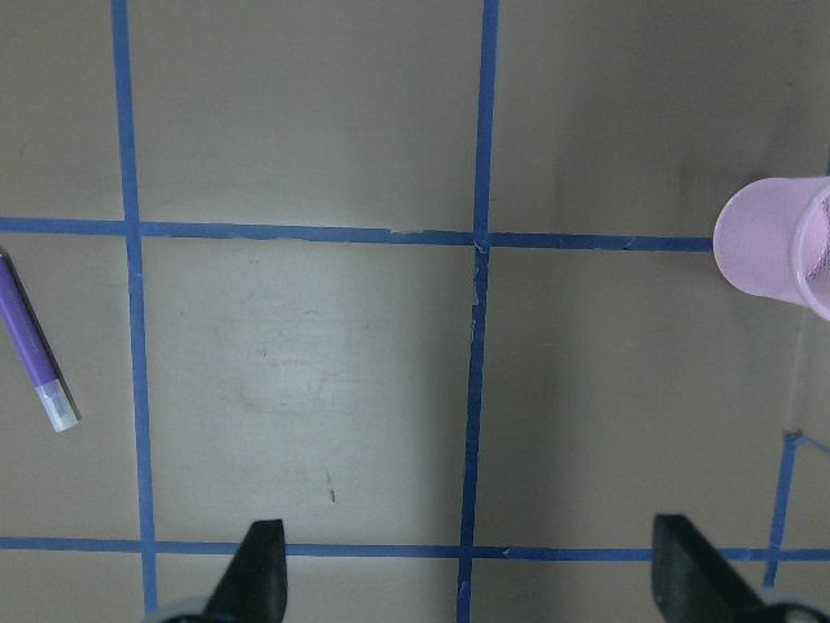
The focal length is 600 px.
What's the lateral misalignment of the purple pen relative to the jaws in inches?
left by 11.2

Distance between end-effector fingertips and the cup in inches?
11.3

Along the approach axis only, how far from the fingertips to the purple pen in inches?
10.2

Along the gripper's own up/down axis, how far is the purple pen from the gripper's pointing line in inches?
up by 0.3

